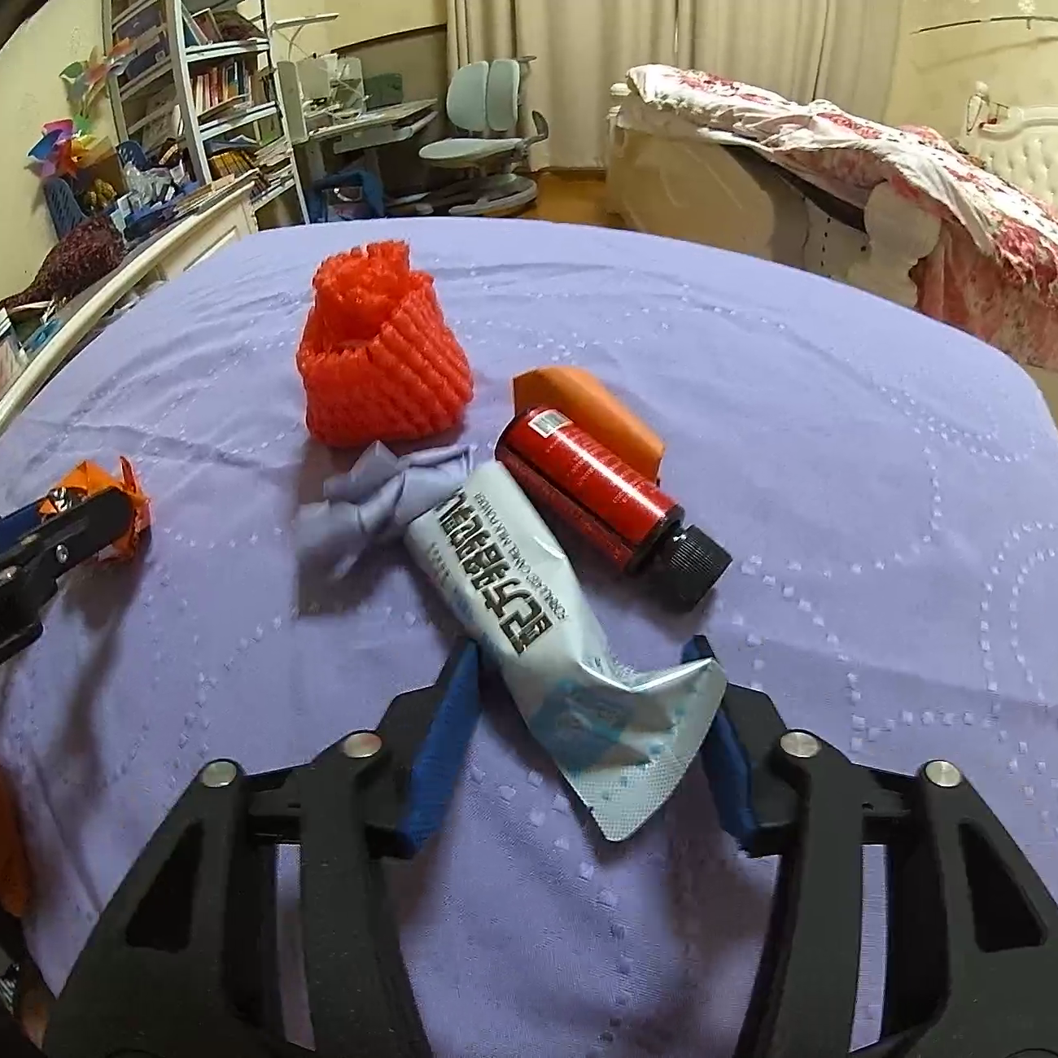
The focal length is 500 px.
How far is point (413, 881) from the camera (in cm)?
8.9
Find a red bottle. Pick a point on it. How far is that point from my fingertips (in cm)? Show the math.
Where the fingertips would meet: pixel (588, 664), depth ≈ 12.9 cm
Red bottle: pixel (570, 475), depth ≈ 13.2 cm
Ahead = object depth - fingertip depth = 13.2 - 12.9 = 0.3 cm
Right of the fingertips ≈ -0.5 cm
Down from the fingertips ≈ -5.0 cm
Straight-line distance = sqrt(ahead^2 + right^2 + down^2) = sqrt(0.3^2 + (-0.5)^2 + (-5.0)^2) = 5.0 cm
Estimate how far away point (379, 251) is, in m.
0.143
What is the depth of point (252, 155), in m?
0.977
